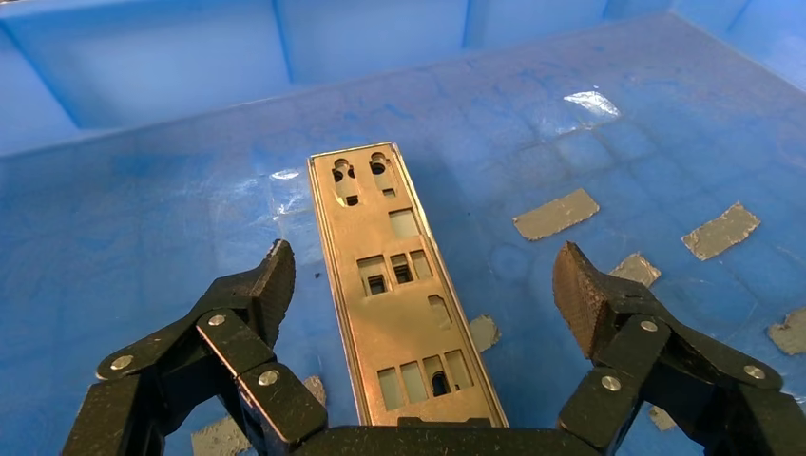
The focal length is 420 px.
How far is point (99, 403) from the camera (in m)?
0.08
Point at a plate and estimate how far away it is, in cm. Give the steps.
Pixel: (393, 286)
Endpoints: (334, 306), (452, 282)
Apparent size = √((452 - 334)² + (306 - 282)²) = 120 px
Actual size ≈ 4.6 cm
Distance = focal length · actual size / apparent size = 420 · 4.6 / 120 = 16.1 cm
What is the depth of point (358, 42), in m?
0.26
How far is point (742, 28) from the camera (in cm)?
30.0
